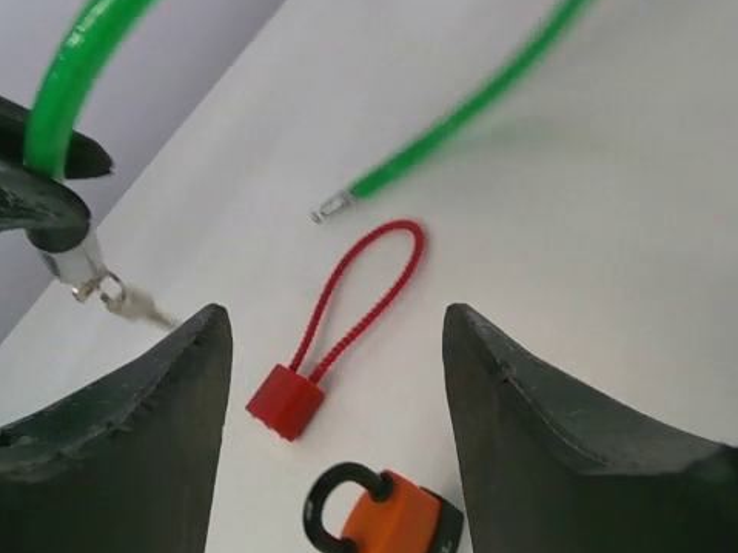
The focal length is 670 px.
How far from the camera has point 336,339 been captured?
0.374m

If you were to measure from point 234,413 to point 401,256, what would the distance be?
132 millimetres

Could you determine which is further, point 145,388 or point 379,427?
point 379,427

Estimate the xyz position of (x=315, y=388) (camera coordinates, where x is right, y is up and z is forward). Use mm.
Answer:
(-28, -58, 347)

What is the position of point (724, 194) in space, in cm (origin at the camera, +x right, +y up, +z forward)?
(14.9, 3.4, 28.2)

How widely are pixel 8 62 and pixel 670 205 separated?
2.172ft

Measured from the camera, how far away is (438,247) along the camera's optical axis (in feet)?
1.201

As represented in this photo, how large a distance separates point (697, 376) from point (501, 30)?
11.45 inches

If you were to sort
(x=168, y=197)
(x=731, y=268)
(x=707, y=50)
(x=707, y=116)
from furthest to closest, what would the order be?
(x=168, y=197)
(x=707, y=50)
(x=707, y=116)
(x=731, y=268)

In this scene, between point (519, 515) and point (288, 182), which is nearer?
point (519, 515)

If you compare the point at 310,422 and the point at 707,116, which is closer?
the point at 707,116

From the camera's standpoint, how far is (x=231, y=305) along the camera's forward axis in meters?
0.456

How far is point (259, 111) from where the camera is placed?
2.012 feet

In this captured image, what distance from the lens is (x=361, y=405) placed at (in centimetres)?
33.4

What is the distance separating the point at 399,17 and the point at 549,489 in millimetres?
535

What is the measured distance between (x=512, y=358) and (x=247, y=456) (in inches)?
11.02

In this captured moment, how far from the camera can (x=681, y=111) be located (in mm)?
319

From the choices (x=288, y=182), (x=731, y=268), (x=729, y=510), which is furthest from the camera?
(x=288, y=182)

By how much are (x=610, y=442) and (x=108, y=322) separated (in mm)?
540

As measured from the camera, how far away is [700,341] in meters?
0.254

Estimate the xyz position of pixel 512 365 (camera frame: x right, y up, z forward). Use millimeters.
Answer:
(22, -14, 105)

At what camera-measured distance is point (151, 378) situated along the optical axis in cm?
9.9

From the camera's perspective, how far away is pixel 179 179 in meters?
0.638
